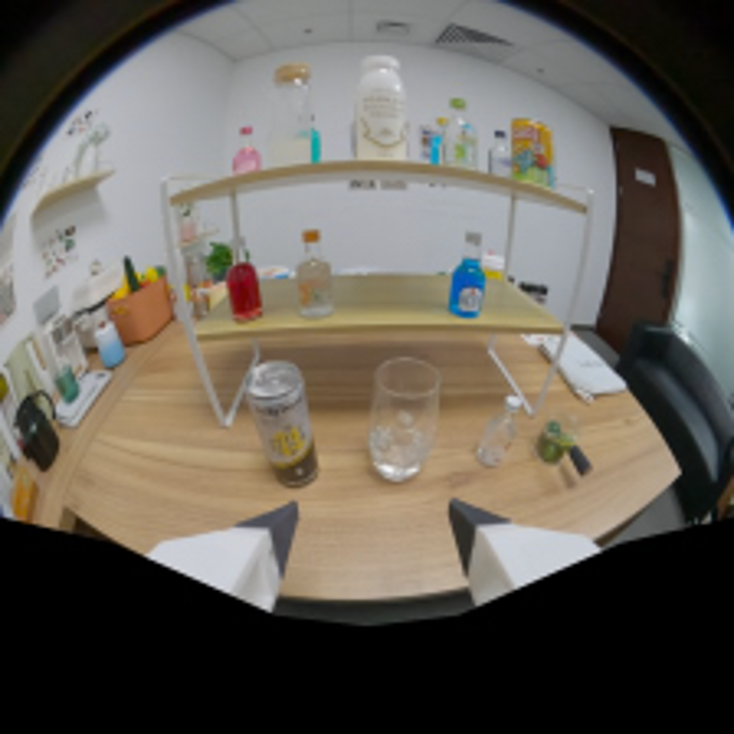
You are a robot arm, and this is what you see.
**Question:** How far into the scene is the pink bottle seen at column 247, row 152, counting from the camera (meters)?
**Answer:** Roughly 0.276 m.

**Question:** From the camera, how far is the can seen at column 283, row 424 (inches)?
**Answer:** It's 9.8 in away.

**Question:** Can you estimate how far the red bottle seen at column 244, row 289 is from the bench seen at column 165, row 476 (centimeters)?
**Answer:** Looks like 27.5 cm.

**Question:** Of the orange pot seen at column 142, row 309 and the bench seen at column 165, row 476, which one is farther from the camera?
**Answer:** The orange pot, by depth.

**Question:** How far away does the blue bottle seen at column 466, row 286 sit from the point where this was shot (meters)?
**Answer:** I'd estimate 0.296 m.

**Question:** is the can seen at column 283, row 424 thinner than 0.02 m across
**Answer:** no

